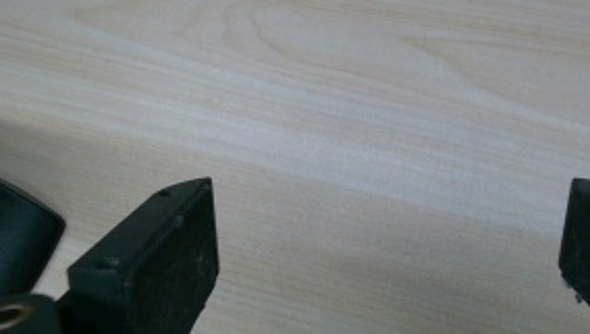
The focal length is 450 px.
[INFO] camera range to point column 534, row 256: 140 mm
[INFO] camera range to point column 262, row 220: 167 mm
[INFO] camera range to point column 84, row 283: 67 mm
[INFO] camera range to point column 163, row 183: 182 mm
[INFO] camera range to point column 553, row 233: 142 mm
[INFO] camera range to point column 136, row 167: 188 mm
[INFO] estimated depth of point column 316, row 326: 148 mm
